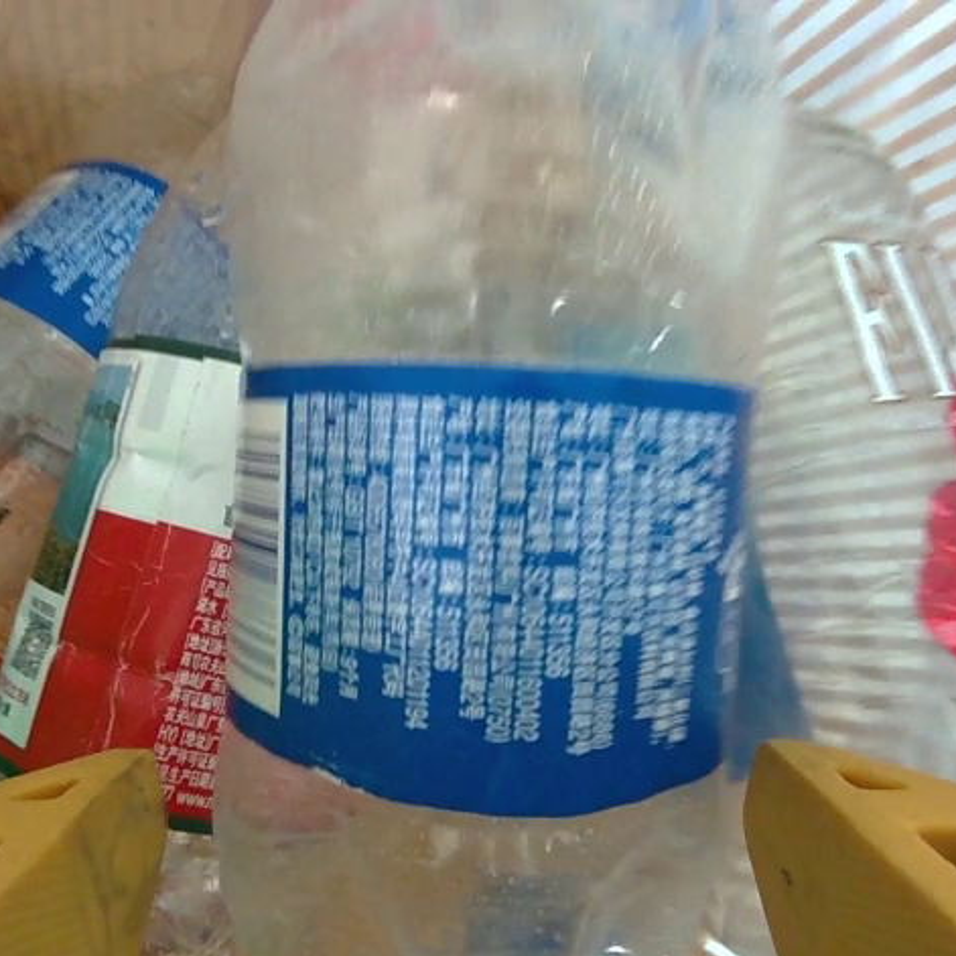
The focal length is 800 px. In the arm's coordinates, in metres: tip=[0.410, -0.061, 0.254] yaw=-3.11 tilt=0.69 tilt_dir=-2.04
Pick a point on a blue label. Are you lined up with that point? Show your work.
Blue label: at (61, 252)
Where the gripper would land if lowered straight down: (454, 785)
Offset right in the picture ≈ -0.052 m
Offset up in the picture ≈ 0.089 m
Picture right, in the arm's axes = (cos(yaw), sin(yaw)) = (cos(-3.11), sin(-3.11)) = (-1.000, -0.032)
Picture up, in the arm's axes = (-sin(yaw), cos(yaw)) = (0.032, -1.000)
Move = offset right × picture right + offset up × picture up = -0.052 × (-1.000, -0.032) + 0.089 × (0.032, -1.000) = (0.055, -0.087) m
Target = tip + move = (0.410, -0.061) + (0.055, -0.087) = (0.465, -0.148) m
Length of the move = √(0.055² + (-0.087)²) = 0.103 m
Lined up (within 0.02 m)? 0.103 ≥ 0.02, so no
